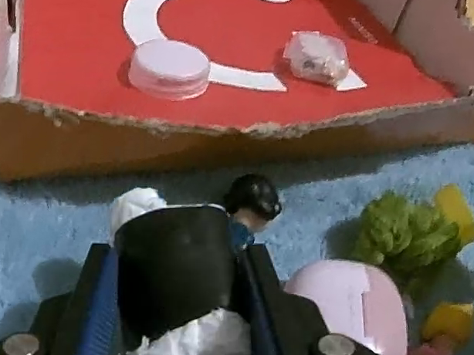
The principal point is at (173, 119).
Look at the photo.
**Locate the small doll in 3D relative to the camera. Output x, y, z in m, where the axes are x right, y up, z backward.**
[0.029, -0.024, -0.176]

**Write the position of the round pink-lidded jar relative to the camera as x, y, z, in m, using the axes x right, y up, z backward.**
[-0.005, 0.033, -0.223]

